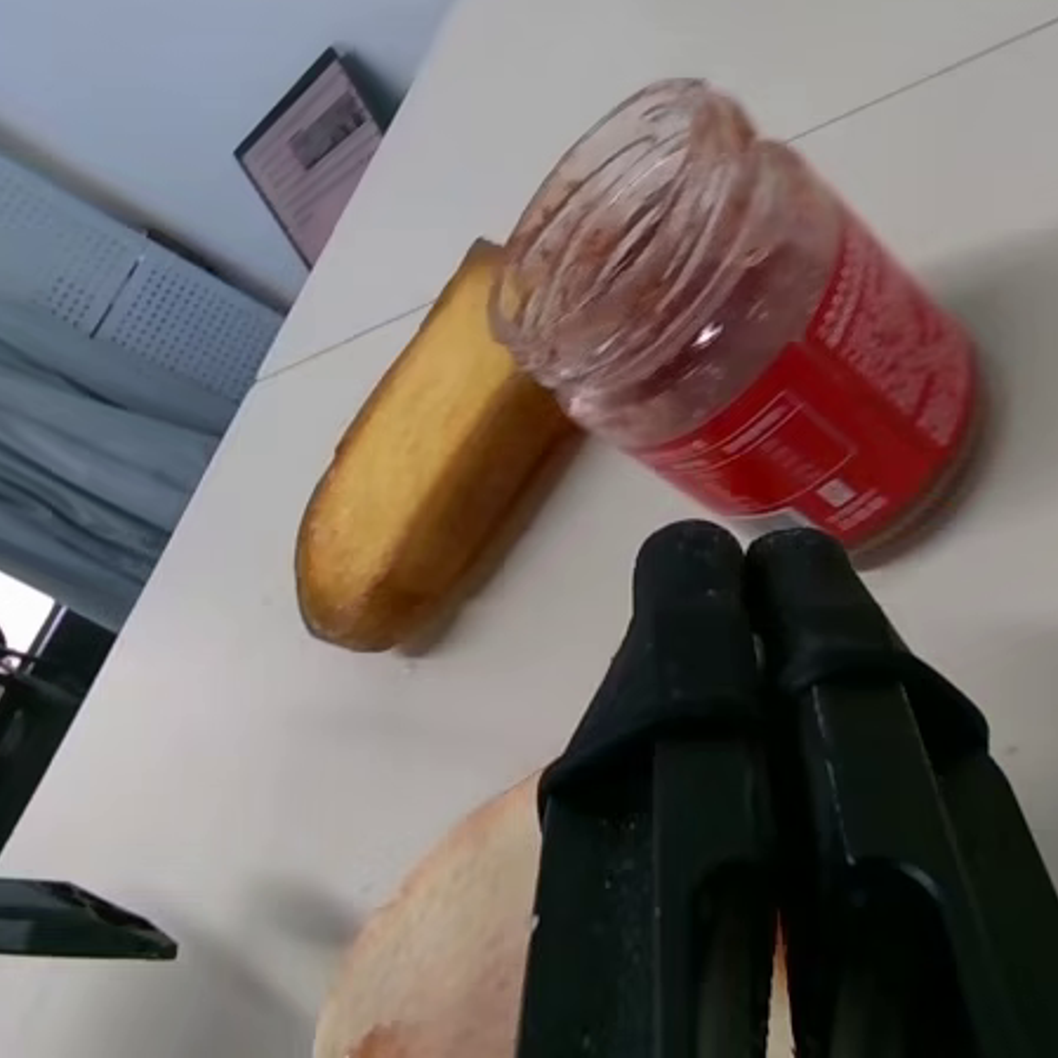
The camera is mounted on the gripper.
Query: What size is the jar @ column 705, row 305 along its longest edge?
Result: 9.4 cm
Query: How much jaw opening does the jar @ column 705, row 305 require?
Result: 5.7 cm
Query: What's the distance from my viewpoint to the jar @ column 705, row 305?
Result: 14.6 cm
